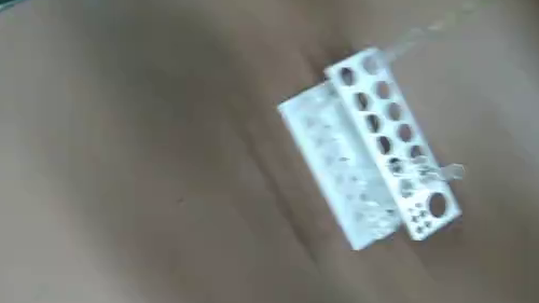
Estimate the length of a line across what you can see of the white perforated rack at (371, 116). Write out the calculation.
True size ≈ 15.0 cm
Edges: (318, 183), (420, 130)
Size in pixels = √((420 − 318)² + (183 − 130)²) = 115 px
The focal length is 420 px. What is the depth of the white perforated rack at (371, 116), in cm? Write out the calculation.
Depth = focal length × true size / size in pixels = 420 × 15.0 / 115 = 54.8 cm
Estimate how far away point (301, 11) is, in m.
0.579
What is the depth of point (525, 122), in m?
0.658
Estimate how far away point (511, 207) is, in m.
0.637
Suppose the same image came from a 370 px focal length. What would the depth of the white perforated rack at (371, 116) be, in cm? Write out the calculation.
Depth = focal length × true size / size in pixels = 370 × 15.0 / 115 = 48.3 cm
